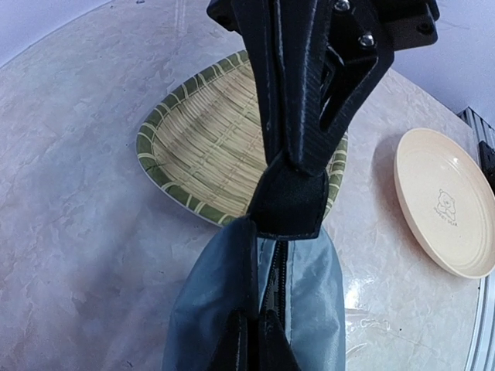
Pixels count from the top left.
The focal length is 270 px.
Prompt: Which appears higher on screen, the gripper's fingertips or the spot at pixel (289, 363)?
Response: the gripper's fingertips

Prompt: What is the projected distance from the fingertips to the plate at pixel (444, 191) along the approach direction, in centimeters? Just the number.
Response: 18.8

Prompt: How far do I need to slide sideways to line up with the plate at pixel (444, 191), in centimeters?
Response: 24.6 right

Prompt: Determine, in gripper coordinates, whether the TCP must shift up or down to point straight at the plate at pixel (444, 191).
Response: down

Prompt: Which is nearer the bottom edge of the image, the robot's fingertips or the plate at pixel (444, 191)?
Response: the robot's fingertips

